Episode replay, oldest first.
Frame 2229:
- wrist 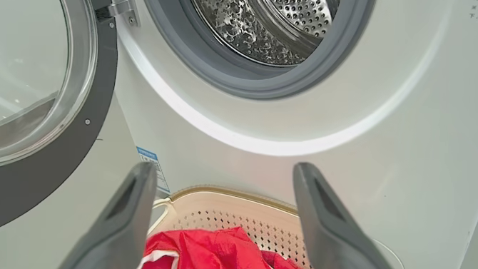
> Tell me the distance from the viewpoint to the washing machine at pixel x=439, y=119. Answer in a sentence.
Looking through the camera, the washing machine at pixel x=439, y=119 is about 381 mm away.
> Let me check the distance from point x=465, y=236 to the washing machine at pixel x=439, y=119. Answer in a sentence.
Going straight from point x=465, y=236 to the washing machine at pixel x=439, y=119 covers 160 mm.
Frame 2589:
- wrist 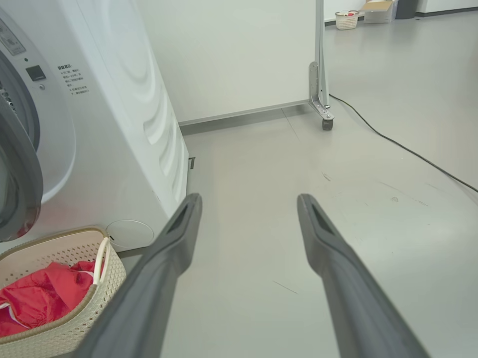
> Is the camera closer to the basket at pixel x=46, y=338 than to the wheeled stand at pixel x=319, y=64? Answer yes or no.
Yes
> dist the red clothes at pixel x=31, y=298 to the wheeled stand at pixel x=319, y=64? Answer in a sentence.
The distance from the red clothes at pixel x=31, y=298 to the wheeled stand at pixel x=319, y=64 is 1306 mm.
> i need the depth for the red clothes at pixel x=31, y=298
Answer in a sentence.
The red clothes at pixel x=31, y=298 appear at a camera distance of 521 mm.
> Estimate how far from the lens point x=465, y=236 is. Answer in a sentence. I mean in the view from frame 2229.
Looking through the camera, point x=465, y=236 is about 429 mm away.
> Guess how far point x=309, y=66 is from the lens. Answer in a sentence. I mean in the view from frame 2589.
Point x=309, y=66 sits 1136 mm from the camera.
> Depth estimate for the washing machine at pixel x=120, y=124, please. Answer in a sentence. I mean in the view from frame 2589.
The distance from the camera to the washing machine at pixel x=120, y=124 comes out to 484 mm.
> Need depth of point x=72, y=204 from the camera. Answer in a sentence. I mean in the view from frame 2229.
The estimated depth of point x=72, y=204 from the camera is 884 mm.
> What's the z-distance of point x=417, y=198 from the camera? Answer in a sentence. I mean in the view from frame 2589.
The distance between the lens and point x=417, y=198 is 714 mm.
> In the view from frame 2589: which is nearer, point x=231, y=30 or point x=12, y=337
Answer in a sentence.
Weighing point x=231, y=30 against point x=12, y=337 for camera distance, the nearer is point x=12, y=337.
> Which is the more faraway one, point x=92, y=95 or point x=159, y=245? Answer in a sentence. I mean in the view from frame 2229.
Between point x=92, y=95 and point x=159, y=245, the object deeper in the scene is point x=159, y=245.
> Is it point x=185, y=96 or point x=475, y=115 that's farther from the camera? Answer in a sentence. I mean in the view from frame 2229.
Between point x=185, y=96 and point x=475, y=115, the one lying at greater depth is point x=185, y=96.
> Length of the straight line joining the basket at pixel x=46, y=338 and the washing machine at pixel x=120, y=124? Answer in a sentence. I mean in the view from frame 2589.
A string stretched from the basket at pixel x=46, y=338 to the washing machine at pixel x=120, y=124 would measure 433 mm.
